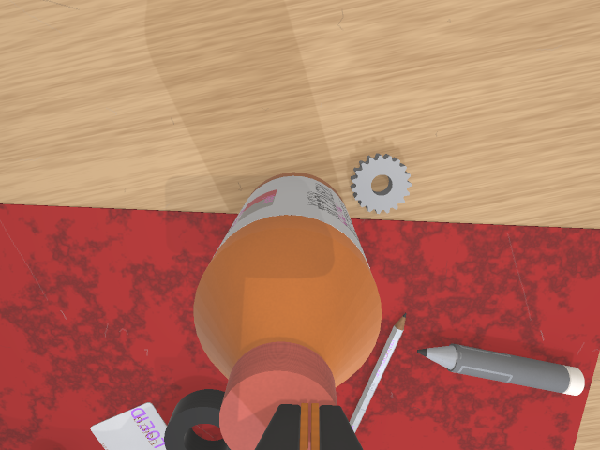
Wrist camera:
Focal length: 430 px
far object the surface at column 355, row 423 vs the gear at column 392, row 189 = The surface at column 355, row 423.
depth order the marker at column 507, row 368 vs the bottle at column 286, row 305 - farther = The marker.
the surface at column 172, row 114 vs the surface at column 33, row 371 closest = The surface at column 172, row 114.
depth to the pencil at column 378, row 372 = 11.8 inches.
camera depth of the surface at column 123, row 186 = 10.8 inches.
3D dist the marker at column 507, row 368 to the pencil at column 378, row 372 = 3.4 inches.
viewer distance to the surface at column 422, row 329 = 11.7 inches.
range to the surface at column 15, row 224 = 11.0 inches.
